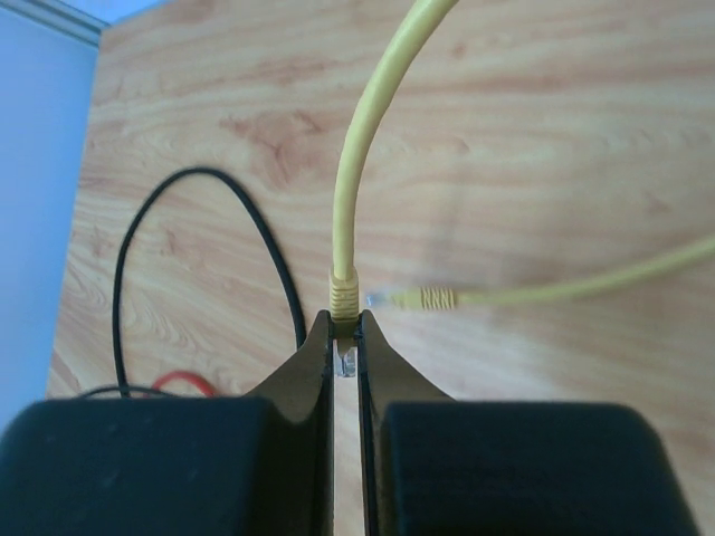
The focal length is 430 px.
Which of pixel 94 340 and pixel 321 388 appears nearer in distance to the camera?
pixel 321 388

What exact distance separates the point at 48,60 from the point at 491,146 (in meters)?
0.647

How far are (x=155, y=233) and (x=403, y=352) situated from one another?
0.302 m

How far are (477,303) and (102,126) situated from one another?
54.2cm

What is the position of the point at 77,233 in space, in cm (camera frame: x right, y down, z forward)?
(-36.5, -4.3, 56.9)

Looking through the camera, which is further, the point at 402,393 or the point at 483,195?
the point at 483,195

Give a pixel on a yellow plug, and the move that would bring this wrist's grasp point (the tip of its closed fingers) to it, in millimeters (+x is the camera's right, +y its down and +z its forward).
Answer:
[344, 294], offset (-1, -12, -23)

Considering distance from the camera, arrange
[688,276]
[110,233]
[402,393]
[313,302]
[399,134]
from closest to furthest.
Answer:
1. [402,393]
2. [688,276]
3. [399,134]
4. [313,302]
5. [110,233]

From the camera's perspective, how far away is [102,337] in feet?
1.598

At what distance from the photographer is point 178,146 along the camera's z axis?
407 mm

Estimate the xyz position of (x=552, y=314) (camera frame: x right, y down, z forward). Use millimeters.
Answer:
(85, 21, 183)

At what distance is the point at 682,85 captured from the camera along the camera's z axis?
0.161 metres

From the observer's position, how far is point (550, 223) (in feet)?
0.614

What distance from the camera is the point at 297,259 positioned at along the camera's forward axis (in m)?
0.288

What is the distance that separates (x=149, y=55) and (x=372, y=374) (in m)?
0.510

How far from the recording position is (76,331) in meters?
0.541

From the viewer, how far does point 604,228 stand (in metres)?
0.173

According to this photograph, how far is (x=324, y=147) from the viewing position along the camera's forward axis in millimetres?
281
